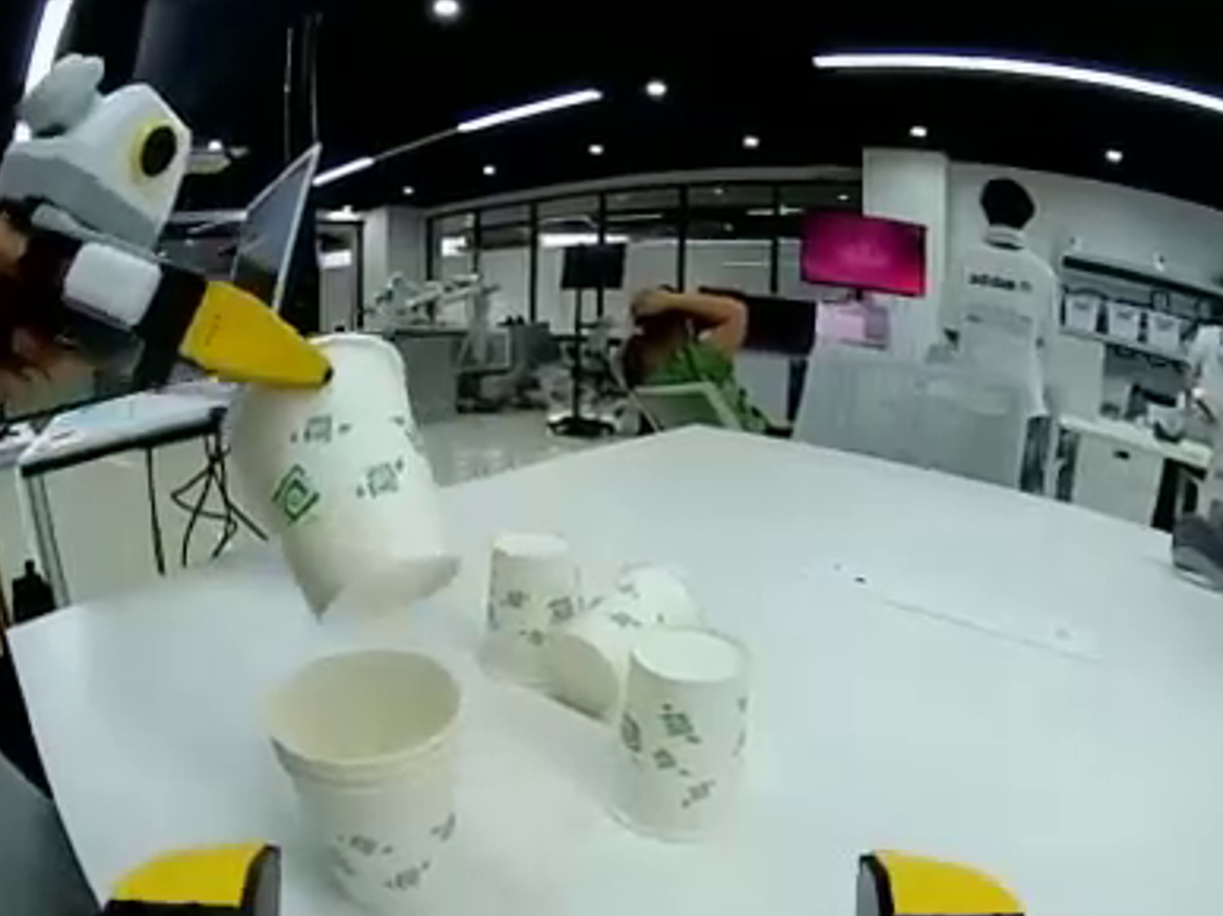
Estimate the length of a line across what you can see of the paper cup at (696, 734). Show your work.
Physical span ≈ 5.5 cm
Edge pixels: (620, 728), (743, 739)
Apparent span = √((743 - 620)² + (739 - 728)²) = 123 px
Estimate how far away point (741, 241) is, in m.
5.12
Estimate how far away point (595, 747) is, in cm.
35.5
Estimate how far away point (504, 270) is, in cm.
550.0
